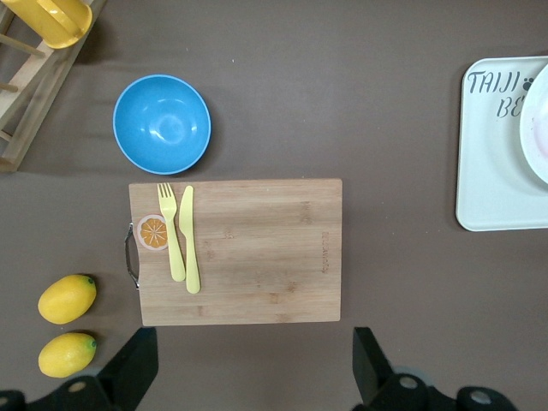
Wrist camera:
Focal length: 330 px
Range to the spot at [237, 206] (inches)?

20.5 in

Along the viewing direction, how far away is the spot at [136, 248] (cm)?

54.0 cm

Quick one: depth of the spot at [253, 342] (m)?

0.570 m

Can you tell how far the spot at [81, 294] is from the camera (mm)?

511 mm

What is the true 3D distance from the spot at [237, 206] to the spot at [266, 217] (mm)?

49 mm

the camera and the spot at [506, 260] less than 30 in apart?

yes

